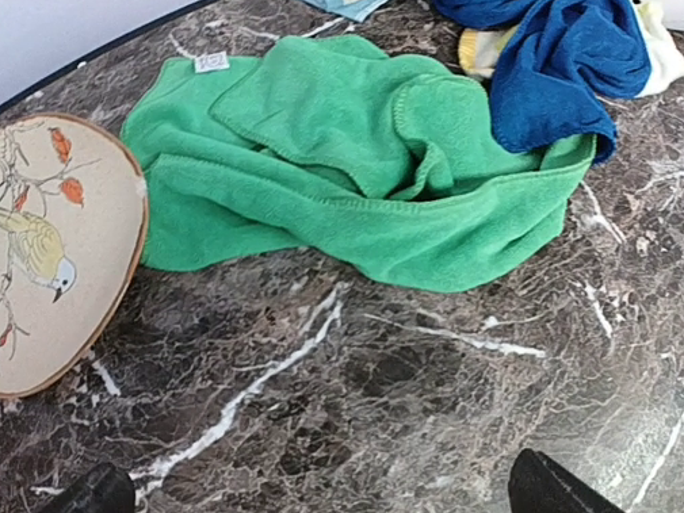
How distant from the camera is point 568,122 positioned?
279mm

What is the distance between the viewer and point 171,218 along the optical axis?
0.880ft

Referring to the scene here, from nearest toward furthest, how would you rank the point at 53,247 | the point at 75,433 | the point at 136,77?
the point at 75,433, the point at 53,247, the point at 136,77

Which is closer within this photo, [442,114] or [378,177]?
[378,177]

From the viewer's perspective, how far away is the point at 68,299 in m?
0.249

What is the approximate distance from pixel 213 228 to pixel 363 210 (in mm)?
92

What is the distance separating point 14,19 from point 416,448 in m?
0.432

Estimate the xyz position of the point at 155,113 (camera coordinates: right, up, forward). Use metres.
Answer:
(-0.129, 0.100, 0.294)

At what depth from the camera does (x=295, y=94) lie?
0.954 feet

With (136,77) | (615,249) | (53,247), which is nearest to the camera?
(53,247)

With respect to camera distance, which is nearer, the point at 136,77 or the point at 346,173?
the point at 346,173

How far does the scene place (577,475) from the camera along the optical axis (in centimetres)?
24.6

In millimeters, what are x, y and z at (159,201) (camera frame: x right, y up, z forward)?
(-113, 34, 270)

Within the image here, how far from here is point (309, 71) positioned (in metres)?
0.286

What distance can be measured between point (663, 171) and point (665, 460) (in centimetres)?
23.0

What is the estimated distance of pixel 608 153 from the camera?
10.62 inches

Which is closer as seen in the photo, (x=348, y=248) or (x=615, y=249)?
(x=348, y=248)

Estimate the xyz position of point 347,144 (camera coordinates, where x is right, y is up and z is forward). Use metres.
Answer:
(0.003, 0.066, 0.268)

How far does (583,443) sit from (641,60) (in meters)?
0.314

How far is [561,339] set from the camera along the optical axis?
0.272 meters

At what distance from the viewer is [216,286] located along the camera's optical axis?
272 millimetres

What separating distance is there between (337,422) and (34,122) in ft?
0.965

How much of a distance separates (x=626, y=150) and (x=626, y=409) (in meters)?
0.204
